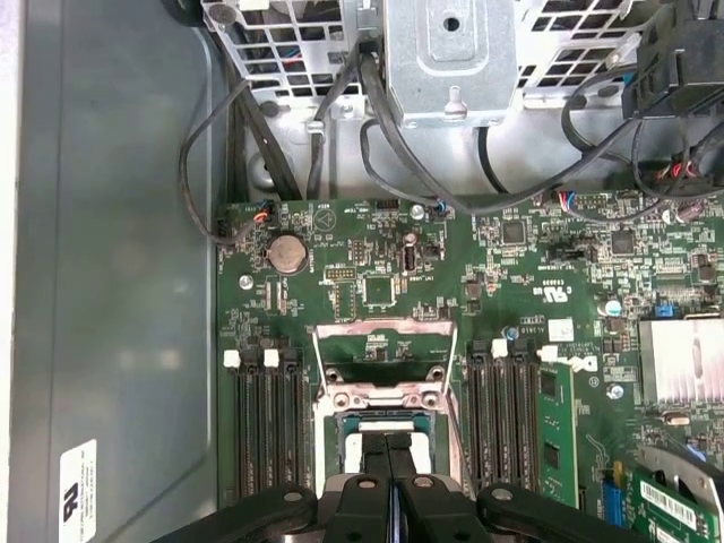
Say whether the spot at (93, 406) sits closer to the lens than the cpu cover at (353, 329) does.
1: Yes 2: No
1
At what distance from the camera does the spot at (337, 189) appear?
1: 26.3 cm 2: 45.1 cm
1
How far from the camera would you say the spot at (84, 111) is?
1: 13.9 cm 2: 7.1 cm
1
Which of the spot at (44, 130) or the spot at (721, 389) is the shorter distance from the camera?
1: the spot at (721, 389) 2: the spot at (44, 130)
2
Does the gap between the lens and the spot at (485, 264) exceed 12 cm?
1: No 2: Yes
2
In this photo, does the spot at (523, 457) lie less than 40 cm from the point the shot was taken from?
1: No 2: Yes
2
